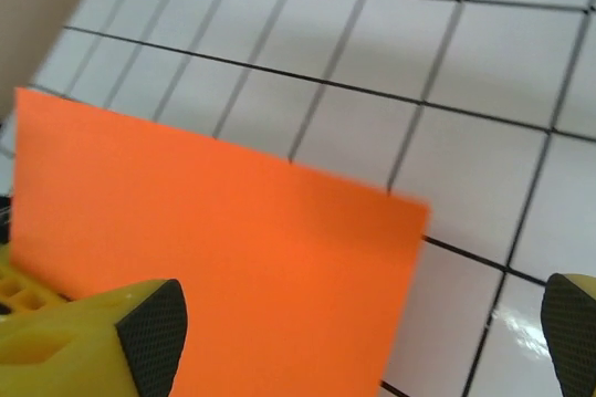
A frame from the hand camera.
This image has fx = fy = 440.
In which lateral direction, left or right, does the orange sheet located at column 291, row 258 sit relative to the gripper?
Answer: left
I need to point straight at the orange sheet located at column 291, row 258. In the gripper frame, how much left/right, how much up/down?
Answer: left: 29 millimeters; down: 59 millimeters
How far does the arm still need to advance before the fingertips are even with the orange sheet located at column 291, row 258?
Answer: 78 millimeters
